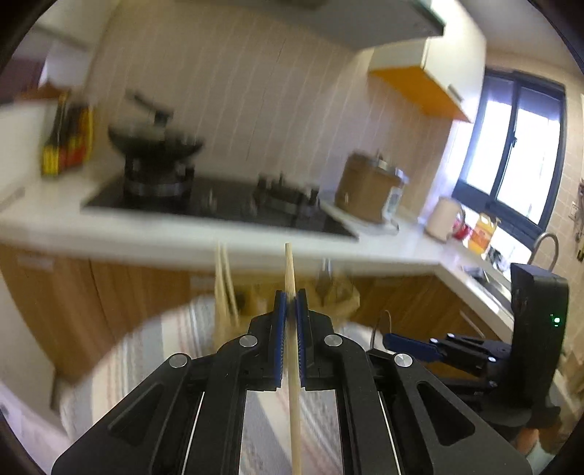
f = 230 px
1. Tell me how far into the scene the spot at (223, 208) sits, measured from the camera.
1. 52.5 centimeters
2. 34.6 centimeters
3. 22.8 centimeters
1. 52.5 centimeters
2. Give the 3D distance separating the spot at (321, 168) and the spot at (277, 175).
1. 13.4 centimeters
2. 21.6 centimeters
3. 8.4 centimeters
2. 21.6 centimeters
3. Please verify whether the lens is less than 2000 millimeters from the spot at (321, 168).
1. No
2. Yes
2. Yes
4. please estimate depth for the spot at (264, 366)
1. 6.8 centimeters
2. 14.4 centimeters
1. 6.8 centimeters
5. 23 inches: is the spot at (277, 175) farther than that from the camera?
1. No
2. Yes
2. Yes
